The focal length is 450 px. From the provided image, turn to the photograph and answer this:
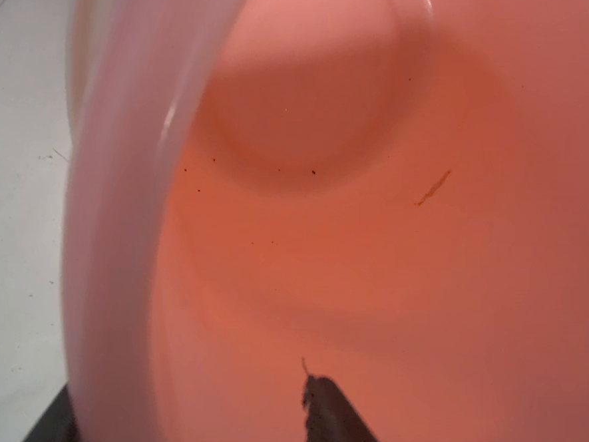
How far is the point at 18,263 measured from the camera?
0.802ft

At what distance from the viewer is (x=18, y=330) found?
0.868 feet

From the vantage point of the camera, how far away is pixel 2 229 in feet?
0.759

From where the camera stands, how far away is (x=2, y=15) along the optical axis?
0.598 feet

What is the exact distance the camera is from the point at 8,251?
9.40 inches

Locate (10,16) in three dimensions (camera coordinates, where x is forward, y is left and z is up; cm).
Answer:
(18.4, 13.6, 9.1)

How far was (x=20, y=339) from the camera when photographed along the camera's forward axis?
268mm

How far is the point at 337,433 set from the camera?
8.6 cm

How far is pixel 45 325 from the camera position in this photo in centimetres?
26.9

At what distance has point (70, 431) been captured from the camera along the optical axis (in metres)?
0.076
